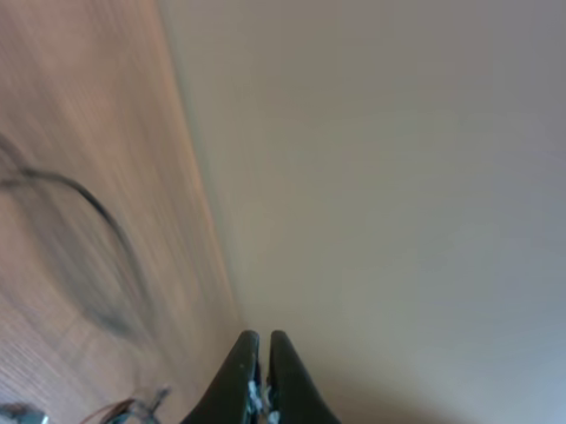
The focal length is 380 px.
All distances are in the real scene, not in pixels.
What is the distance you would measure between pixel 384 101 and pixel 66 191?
37.0 cm

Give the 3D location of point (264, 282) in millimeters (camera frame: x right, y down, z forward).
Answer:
(-37, 140, 762)

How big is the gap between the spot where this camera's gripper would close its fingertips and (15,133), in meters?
0.302

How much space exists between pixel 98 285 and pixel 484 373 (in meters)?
0.757

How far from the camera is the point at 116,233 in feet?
1.378

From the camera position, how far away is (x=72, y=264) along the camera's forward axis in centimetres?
36.0

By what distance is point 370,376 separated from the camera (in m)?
0.896

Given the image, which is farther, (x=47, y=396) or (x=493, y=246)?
(x=493, y=246)

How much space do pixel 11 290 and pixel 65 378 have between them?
0.118 metres

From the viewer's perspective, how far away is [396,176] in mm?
538

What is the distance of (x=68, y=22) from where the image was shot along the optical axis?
1.095ft

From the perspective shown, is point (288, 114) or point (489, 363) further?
point (489, 363)

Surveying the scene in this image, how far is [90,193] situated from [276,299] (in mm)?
496

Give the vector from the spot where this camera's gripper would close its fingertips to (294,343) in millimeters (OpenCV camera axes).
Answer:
(30, 270, 790)

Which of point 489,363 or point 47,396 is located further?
point 489,363

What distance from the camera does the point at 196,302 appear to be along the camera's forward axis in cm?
63.0

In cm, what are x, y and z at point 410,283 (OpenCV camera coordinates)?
(22.0, 12.3, 66.6)

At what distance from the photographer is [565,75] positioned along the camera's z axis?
412 mm

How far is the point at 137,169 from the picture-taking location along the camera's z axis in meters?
0.447

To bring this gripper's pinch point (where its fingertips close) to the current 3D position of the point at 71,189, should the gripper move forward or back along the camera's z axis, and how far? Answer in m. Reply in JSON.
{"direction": "forward", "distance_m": 0.256}

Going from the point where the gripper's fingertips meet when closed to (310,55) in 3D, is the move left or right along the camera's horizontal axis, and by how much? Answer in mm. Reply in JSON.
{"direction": "right", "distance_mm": 38}

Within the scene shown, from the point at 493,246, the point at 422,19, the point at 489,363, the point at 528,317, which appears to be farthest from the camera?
the point at 489,363

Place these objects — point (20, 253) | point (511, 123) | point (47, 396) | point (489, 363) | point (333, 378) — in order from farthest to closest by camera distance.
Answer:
1. point (333, 378)
2. point (489, 363)
3. point (511, 123)
4. point (47, 396)
5. point (20, 253)

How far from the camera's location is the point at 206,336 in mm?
678

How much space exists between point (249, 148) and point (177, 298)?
0.248 m

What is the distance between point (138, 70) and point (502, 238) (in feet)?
1.774

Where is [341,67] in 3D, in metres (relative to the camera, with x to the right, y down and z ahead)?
(0.069, -0.173, 0.460)
